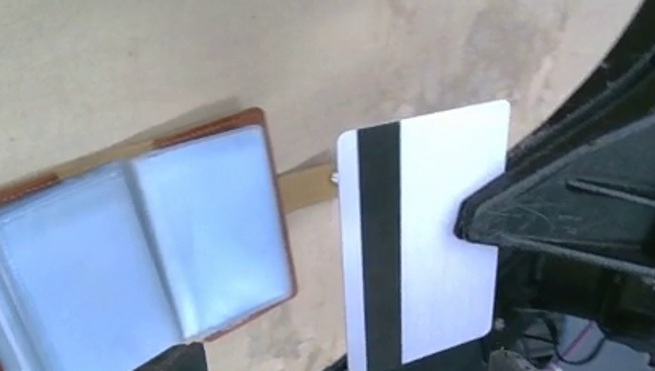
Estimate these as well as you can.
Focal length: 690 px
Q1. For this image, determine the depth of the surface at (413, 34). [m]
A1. It's about 0.433 m away.

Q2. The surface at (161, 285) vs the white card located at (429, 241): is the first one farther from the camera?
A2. yes

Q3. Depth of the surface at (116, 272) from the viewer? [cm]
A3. Roughly 29.5 cm.

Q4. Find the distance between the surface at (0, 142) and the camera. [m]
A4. About 0.270 m from the camera.

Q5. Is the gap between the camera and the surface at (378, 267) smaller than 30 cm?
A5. yes

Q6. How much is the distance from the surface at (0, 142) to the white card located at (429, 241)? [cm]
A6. Looks like 16.9 cm.

